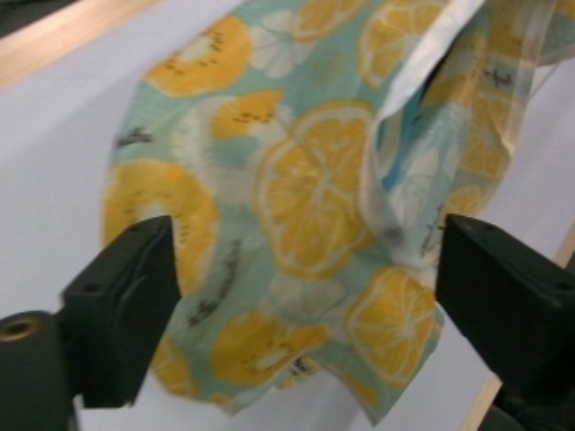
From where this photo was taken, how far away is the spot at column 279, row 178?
About 6 in.
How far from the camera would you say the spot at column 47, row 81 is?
About 14 in.
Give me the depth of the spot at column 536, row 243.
About 16 in.
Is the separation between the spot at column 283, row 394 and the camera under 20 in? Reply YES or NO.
YES.
